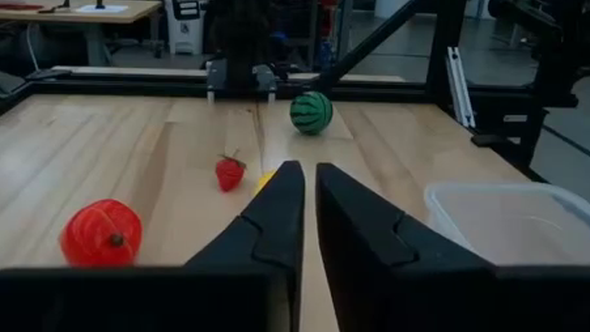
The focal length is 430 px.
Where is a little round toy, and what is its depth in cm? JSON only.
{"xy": [312, 109], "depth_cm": 60.6}
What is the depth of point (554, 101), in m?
0.816
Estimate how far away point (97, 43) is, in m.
2.065
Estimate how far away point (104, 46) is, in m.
2.085
